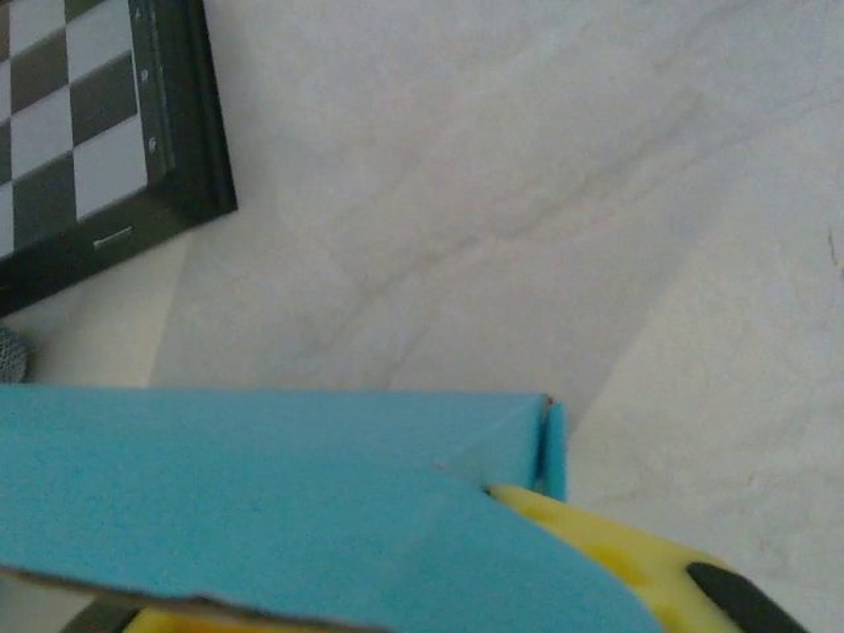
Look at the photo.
Q1. Give the lateral move that would center the gripper on the checkerboard at [74, 145]. Roughly is fine. Say it as you would aloud.
A1. left: one hundred sixty-six millimetres

Q2. Tell me how far into the scene the checkerboard at [74, 145] sits, measured from the camera. Roughly is fine. Say it as you would aloud.
A2. two hundred forty-six millimetres

